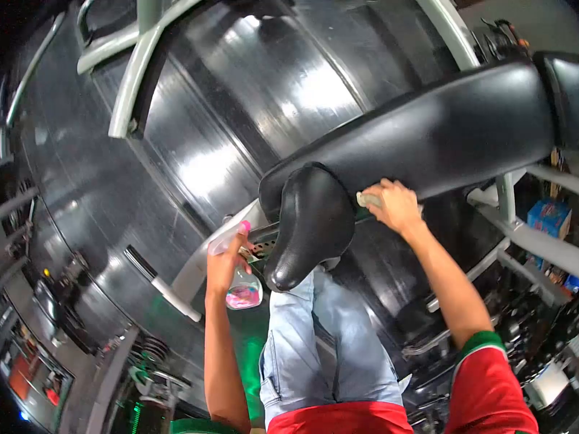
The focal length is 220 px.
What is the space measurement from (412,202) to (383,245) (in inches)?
26.55

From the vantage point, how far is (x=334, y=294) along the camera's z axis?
2.317ft

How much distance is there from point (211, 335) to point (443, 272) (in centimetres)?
39.0

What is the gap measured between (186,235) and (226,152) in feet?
1.390

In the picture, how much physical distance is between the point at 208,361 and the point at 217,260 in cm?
17.3

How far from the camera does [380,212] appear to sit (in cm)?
43.8

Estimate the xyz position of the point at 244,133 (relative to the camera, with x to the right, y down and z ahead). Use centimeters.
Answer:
(-17.9, -32.6, 81.3)

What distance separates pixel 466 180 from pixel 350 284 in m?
0.805

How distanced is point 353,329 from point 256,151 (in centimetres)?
70.5

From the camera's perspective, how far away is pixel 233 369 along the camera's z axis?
11.55 inches

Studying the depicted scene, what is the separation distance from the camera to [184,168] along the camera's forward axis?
33.41 inches

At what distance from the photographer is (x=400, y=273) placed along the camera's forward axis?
107.2 cm

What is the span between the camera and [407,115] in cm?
39.1

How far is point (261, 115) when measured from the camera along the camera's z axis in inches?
31.16

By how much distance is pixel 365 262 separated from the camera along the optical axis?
1.041m

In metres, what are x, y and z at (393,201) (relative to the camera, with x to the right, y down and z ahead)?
(0.200, -0.032, 0.396)

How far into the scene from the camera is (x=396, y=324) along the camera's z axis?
121.9cm

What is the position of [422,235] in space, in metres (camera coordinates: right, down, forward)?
(0.238, 0.030, 0.346)
